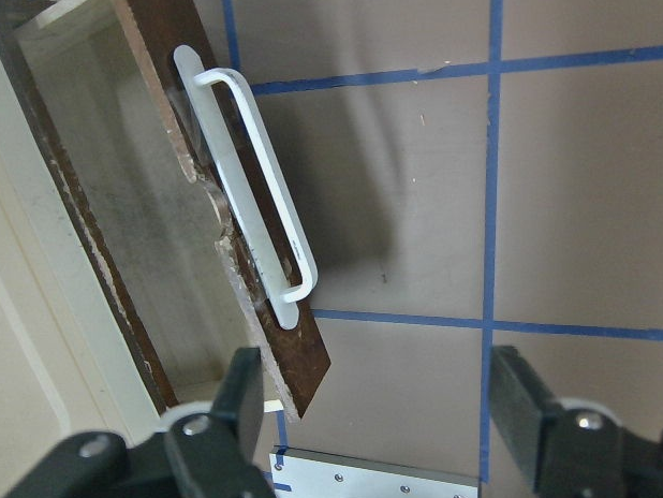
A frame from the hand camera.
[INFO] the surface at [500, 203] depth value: 0.441 meters.
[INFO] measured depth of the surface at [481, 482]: 0.549 meters.
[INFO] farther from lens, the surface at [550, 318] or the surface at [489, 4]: The surface at [550, 318].
